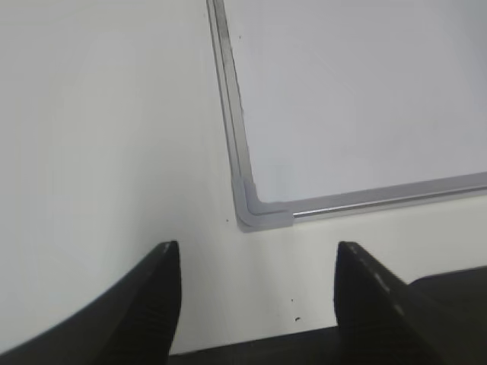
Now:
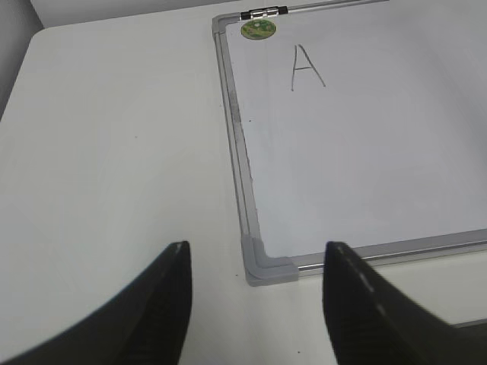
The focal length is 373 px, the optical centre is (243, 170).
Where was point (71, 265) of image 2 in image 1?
[42, 208]
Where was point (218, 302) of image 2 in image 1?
[208, 249]
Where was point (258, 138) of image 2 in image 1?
[249, 60]
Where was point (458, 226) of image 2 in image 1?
[463, 169]
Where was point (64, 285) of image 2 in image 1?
[37, 231]
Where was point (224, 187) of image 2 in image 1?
[210, 120]
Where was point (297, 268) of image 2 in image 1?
[292, 214]
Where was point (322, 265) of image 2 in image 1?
[318, 211]
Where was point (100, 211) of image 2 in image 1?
[69, 146]
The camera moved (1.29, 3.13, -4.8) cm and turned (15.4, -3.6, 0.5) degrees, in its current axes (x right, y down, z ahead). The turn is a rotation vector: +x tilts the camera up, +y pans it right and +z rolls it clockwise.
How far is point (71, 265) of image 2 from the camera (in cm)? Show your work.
In image 1: (42, 208)
Lens distortion: small
Without the rotation = (42, 208) rotated by (-15.4, 3.6, -0.5) degrees = (60, 314)
Parallax in y = 314 − 265 = 49 px
Pixels from centre = 314 − 170 = 144 px
Depth = (focal length × move down − pixels from centre × move ahead) / parallax = (373 × 3.13 − 144 × (-4.8)) / 49 = (1167.49 − (-691.2)) / 49 = 1858.69 / 49 = 37.9 cm
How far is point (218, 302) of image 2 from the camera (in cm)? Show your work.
In image 1: (208, 249)
Lens distortion: small
Without the rotation = (208, 249) rotated by (-15.4, 3.6, -0.5) degrees = (231, 363)
Parallax in y = 363 − 302 = 61 px
Pixels from centre = 363 − 170 = 193 px
Depth = (focal length × move down − pixels from centre × move ahead) / parallax = (373 × 3.13 − 193 × (-4.8)) / 61 = (1167.49 − (-926.4)) / 61 = 2093.89 / 61 = 34.3 cm
